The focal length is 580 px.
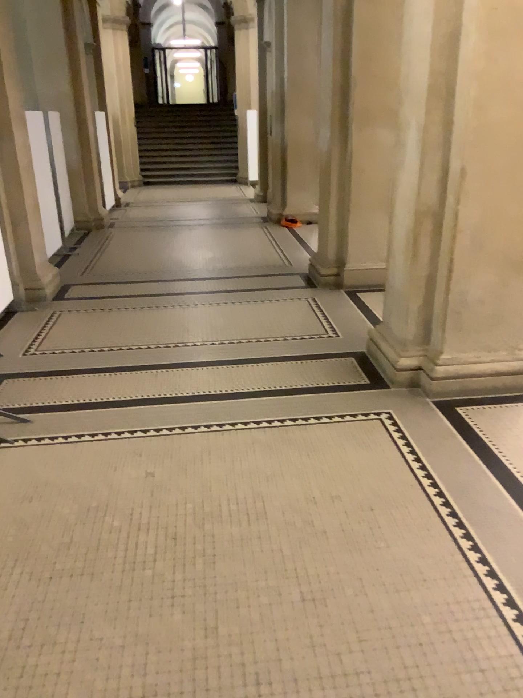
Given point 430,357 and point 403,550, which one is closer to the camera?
point 403,550

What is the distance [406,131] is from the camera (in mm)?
3877

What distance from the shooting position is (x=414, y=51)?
12.0 feet

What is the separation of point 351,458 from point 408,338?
1.20 m

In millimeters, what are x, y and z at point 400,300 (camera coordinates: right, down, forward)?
(1017, -300, 4188)

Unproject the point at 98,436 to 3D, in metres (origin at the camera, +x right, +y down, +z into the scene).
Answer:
(-1.01, 0.59, 3.61)

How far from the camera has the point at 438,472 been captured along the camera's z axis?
10.4ft

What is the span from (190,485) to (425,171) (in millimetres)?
2486

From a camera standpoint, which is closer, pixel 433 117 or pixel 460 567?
pixel 460 567

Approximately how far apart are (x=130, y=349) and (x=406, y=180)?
2529 mm

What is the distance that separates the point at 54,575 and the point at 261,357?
8.22 feet

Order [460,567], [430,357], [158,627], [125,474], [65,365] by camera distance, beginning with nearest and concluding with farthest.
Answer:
[158,627] → [460,567] → [125,474] → [430,357] → [65,365]

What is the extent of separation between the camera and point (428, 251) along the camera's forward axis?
390 centimetres

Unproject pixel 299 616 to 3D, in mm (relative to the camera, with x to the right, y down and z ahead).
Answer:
(155, 1084, 2277)

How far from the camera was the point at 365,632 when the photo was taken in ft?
7.21

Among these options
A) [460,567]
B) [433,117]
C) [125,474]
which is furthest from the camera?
[433,117]

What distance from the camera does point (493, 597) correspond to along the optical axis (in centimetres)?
234

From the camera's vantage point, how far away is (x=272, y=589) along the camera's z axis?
2.42m

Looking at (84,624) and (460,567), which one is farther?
(460,567)

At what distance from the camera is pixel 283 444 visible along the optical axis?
3490mm

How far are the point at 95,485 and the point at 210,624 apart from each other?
1.16 metres

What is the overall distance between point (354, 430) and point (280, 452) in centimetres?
53

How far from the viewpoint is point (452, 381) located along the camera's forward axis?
4.02 meters
